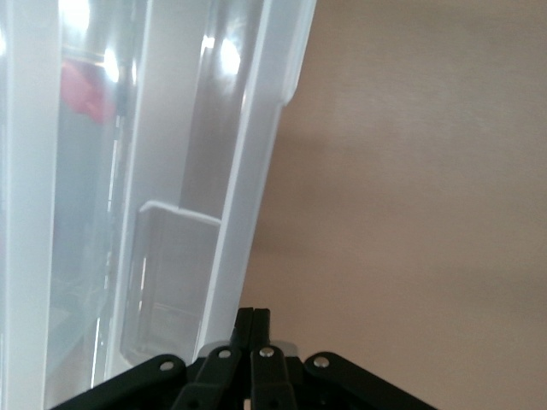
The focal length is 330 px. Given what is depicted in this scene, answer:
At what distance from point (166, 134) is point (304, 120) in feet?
0.384

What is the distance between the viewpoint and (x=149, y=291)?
268 mm

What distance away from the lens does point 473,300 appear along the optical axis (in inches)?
11.95

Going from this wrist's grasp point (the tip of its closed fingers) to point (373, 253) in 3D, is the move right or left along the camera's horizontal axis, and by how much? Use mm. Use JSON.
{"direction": "right", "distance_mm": 102}

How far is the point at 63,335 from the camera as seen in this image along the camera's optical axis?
258 mm

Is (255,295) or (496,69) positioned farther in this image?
(255,295)

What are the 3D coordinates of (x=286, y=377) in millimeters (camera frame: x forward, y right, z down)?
(101, 3, 52)

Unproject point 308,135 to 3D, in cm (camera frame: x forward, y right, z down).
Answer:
(29.2, 2.9, -6.3)

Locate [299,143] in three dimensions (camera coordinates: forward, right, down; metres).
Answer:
(0.295, 0.021, -0.056)

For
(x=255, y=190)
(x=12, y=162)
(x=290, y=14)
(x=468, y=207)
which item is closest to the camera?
(x=290, y=14)

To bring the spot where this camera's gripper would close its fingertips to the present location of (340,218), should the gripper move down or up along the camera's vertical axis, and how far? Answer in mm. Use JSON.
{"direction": "up", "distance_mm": 49}

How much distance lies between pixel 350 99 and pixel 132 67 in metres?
0.178

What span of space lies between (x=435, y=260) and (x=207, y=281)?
0.204 metres

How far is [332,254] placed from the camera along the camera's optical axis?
31.5 centimetres

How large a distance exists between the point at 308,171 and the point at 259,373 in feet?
0.708

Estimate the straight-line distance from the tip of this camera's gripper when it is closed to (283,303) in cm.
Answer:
17.9

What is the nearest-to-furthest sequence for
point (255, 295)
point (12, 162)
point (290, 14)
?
point (290, 14), point (12, 162), point (255, 295)

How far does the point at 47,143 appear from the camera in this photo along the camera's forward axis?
0.751 feet

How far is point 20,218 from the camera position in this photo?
8.22 inches

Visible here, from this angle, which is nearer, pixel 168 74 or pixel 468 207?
pixel 168 74

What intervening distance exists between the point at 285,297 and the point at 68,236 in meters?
0.201

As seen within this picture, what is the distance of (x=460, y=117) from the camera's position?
267 millimetres

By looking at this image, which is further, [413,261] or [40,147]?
[413,261]

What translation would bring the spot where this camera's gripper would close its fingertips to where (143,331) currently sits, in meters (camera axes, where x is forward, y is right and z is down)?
(0.108, -0.099, 0.044)

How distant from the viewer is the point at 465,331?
1.024 ft

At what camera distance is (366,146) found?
0.286 metres

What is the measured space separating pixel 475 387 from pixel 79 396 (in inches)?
14.31
